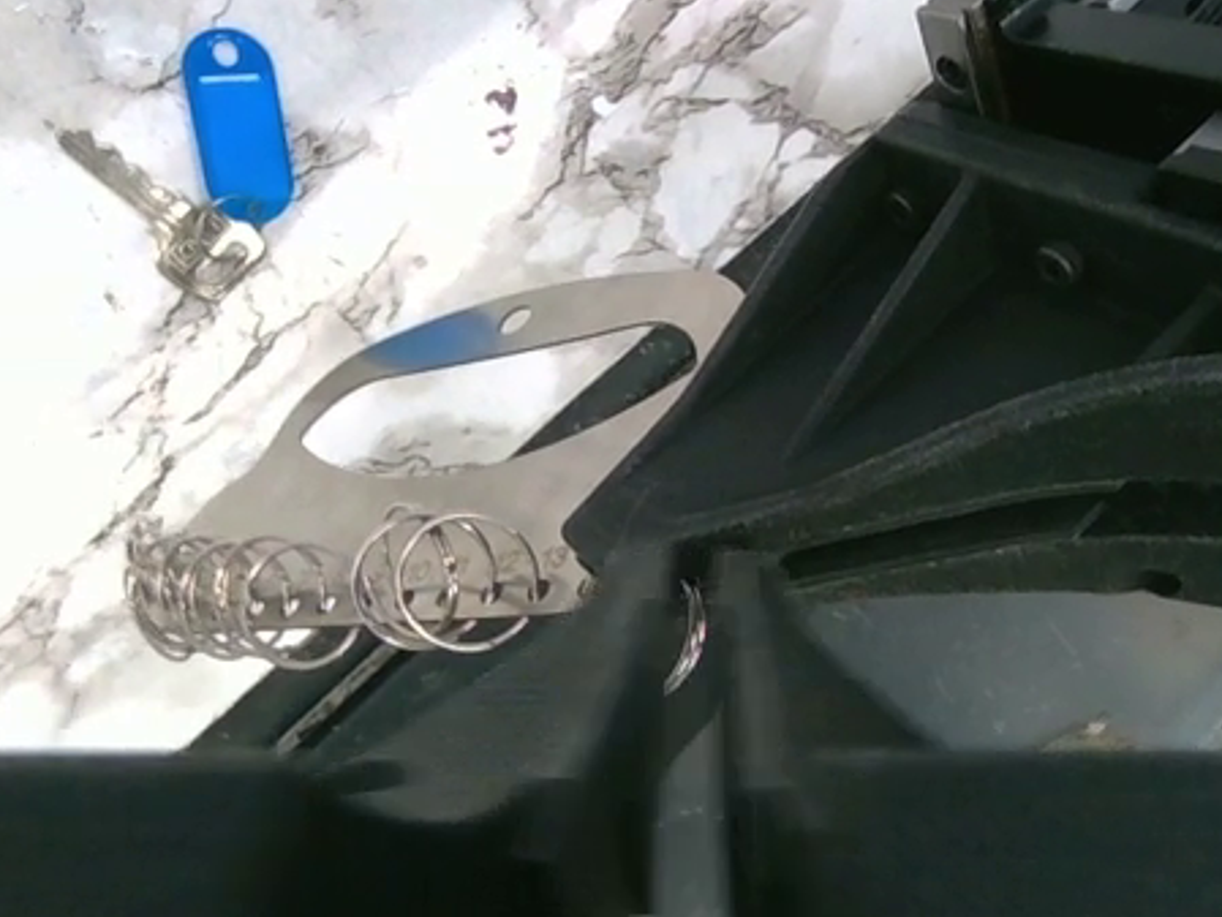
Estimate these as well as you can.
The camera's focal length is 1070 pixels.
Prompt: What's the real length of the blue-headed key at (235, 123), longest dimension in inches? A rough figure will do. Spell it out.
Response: two inches

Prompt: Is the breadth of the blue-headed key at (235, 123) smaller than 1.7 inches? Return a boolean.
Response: true

